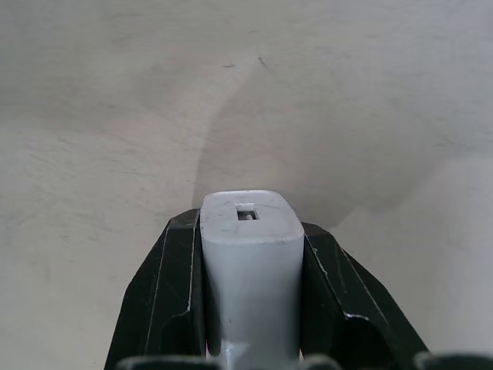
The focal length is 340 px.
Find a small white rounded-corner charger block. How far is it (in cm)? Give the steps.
Position in the image: (251, 229)
Opposite edges: (211, 289), (299, 289)
Apparent size = 299 - 211 = 88 px
True size ≈ 1.9 cm
Distance from the camera = focal length · true size / apparent size = 340 · 1.9 / 88 = 7.3 cm
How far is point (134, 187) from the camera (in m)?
0.10
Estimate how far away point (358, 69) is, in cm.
8.3
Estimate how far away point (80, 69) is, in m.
0.09
